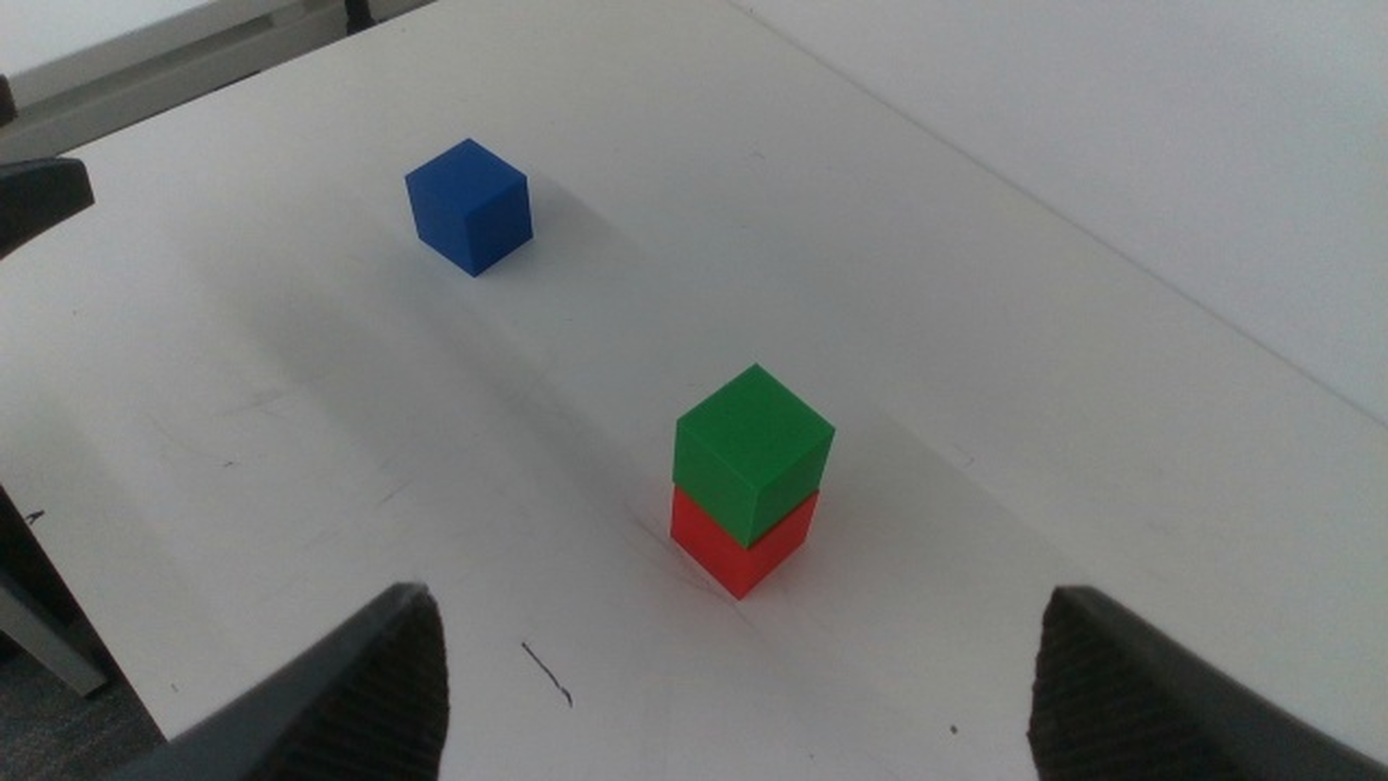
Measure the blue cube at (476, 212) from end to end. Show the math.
True size ≈ 6.9 cm
Endpoints: (438, 156), (505, 255)
Apparent size = √((505 − 438)² + (255 − 156)²) = 120 px
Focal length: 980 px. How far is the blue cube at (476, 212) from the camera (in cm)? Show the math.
Depth = focal length × true size ÷ apparent size = 980 × 6.9 ÷ 120 = 56.4 cm
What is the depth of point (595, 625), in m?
0.475
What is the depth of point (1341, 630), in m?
0.501
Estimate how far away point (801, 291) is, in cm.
60.6
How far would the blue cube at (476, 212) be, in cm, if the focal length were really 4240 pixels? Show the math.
Depth = focal length × true size ÷ apparent size = 4240 × 6.9 ÷ 120 = 243.8 cm
